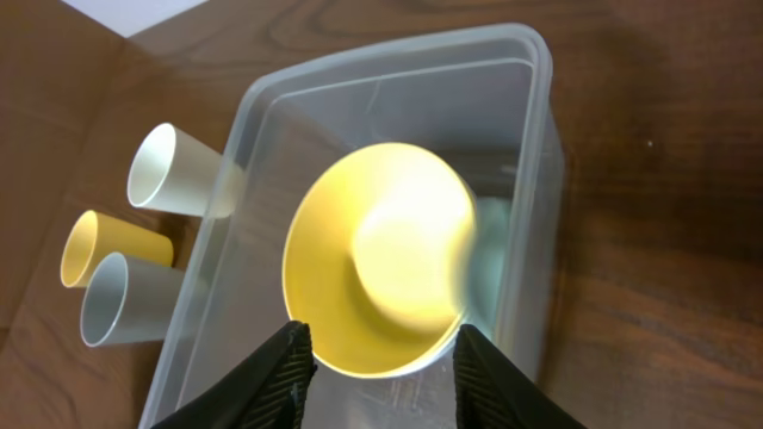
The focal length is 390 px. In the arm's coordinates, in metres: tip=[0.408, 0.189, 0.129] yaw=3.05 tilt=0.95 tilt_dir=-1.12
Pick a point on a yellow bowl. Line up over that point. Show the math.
Yellow bowl: pixel (379, 237)
Spot straight below the gripper: (532, 353)
Offset right in the image ≈ -0.065 m
Offset up in the image ≈ 0.062 m
Image right, in the arm's axes = (cos(yaw), sin(yaw)) = (cos(3.05), sin(3.05)) = (-0.996, 0.091)
Image up, in the arm's axes = (-sin(yaw), cos(yaw)) = (-0.091, -0.996)
Move = offset right × image right + offset up × image up = -0.065 × (-0.996, 0.091) + 0.062 × (-0.091, -0.996) = (0.059, -0.068) m
Target = tip + move = (0.408, 0.189) + (0.059, -0.068) = (0.467, 0.121) m
Length of the move = √(0.059² + (-0.068)²) = 0.090 m
Lined up already (within 0.02 m)? 0.090 ≥ 0.02, so no
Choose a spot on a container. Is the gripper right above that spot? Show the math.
Container: pixel (444, 91)
Spot straight below the gripper: (532, 353)
Offset right in the image ≈ -0.003 m
Offset up in the image ≈ 0.114 m
Image right, in the arm's axes = (cos(yaw), sin(yaw)) = (cos(3.05), sin(3.05)) = (-0.996, 0.091)
Image up, in the arm's axes = (-sin(yaw), cos(yaw)) = (-0.091, -0.996)
Move = offset right × image right + offset up × image up = -0.003 × (-0.996, 0.091) + 0.114 × (-0.091, -0.996) = (-0.007, -0.114) m
Target = tip + move = (0.408, 0.189) + (-0.007, -0.114) = (0.401, 0.075) m
Length of the move = √((-0.007)² + (-0.114)²) = 0.114 m
Lined up (within 0.02 m)? 0.114 ≥ 0.02, so no
